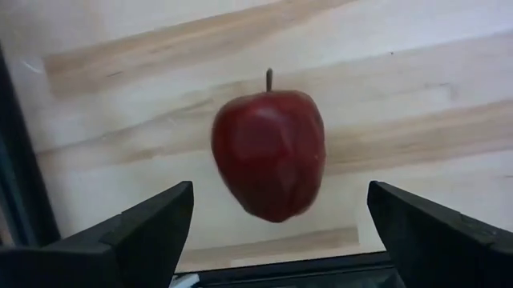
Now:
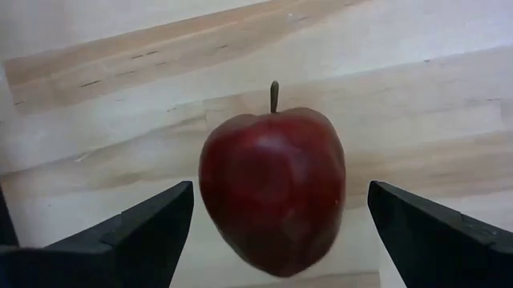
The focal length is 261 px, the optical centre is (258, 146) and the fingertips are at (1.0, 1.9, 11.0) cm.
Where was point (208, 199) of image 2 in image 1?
[220, 162]
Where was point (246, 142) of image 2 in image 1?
[248, 113]
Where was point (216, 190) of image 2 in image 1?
[225, 154]
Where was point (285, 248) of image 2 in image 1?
[279, 198]
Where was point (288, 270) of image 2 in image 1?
[279, 216]
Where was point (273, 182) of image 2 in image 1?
[269, 143]
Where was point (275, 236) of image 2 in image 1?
[271, 186]
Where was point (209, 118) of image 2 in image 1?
[216, 100]
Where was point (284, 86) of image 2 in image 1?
[278, 73]
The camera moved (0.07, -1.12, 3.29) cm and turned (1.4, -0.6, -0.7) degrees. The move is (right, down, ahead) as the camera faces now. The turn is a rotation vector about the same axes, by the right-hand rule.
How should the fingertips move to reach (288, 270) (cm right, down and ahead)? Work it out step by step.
In image 1: (279, 216)
Lens distortion: small
With the camera's turn undone = (279, 216) rotated by (-1.4, 0.6, 0.7) degrees = (281, 223)
Shift in y = 223 − 270 = -47 px
Pixels from centre = 223 − 146 = 77 px
Depth = (focal length × move down − pixels from centre × move ahead) ÷ shift = (261 × (-1.12) − 77 × 3.29) ÷ (-47) = (-292.32 − 253.33) ÷ (-47) = -545.65 ÷ (-47) = 11.6 cm
Right of the camera = (x − centre x) × depth ÷ focal length = (288 − 258) × 11.6 ÷ 261 = 1.3 cm
Down from the camera = (y − centre y) × depth ÷ focal length = (270 − 146) × 11.6 ÷ 261 = 5.5 cm
From the fingertips = (right, down, depth) − fingertips = (1.3, 5.5, 11.6) − (1.0, 1.9, 11.0) = (0.3, 3.6, 0.6) cm
Between the fingers? no
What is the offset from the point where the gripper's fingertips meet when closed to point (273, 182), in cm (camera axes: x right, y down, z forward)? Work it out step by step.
In image 1: (269, 143)
Lens distortion: small
With the camera's turn undone = (269, 143) rotated by (-1.4, 0.6, 0.7) degrees = (272, 150)
Shift in y = 150 − 182 = -32 px
Pixels from centre = 150 − 146 = 4 px
Depth = (focal length × move down − pixels from centre × move ahead) ÷ shift = (261 × (-1.12) − 4 × 3.29) ÷ (-32) = (-292.32 − 13.16) ÷ (-32) = -305.48 ÷ (-32) = 9.5 cm
Right of the camera = (x − centre x) × depth ÷ focal length = (273 − 258) × 9.5 ÷ 261 = 0.5 cm
Down from the camera = (y − centre y) × depth ÷ focal length = (182 − 146) × 9.5 ÷ 261 = 1.3 cm
From the fingertips = (right, down, depth) − fingertips = (0.5, 1.3, 9.5) − (1.0, 1.9, 11.0) = (-0.5, -0.6, -1.5) cm
Between the fingers? maybe
